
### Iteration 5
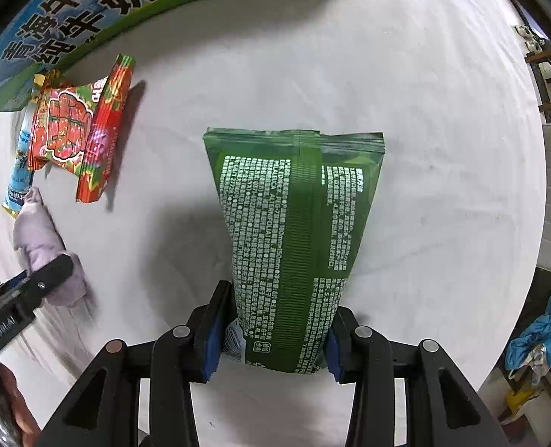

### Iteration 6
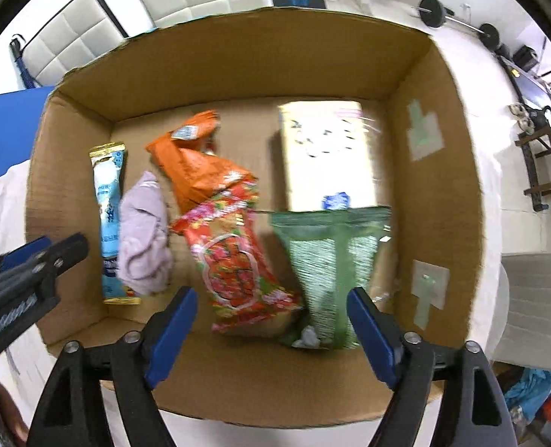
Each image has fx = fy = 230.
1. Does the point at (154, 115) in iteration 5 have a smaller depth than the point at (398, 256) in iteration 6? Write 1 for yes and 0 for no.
1
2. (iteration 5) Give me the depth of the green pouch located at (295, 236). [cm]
around 6.2 centimetres
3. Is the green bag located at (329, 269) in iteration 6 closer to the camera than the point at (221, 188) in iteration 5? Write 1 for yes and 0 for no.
0
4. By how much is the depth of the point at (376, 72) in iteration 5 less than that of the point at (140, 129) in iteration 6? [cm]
12.5 centimetres
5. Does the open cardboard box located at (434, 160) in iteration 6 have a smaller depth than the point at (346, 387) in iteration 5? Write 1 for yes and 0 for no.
0
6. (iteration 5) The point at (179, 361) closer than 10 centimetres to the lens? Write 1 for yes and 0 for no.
1
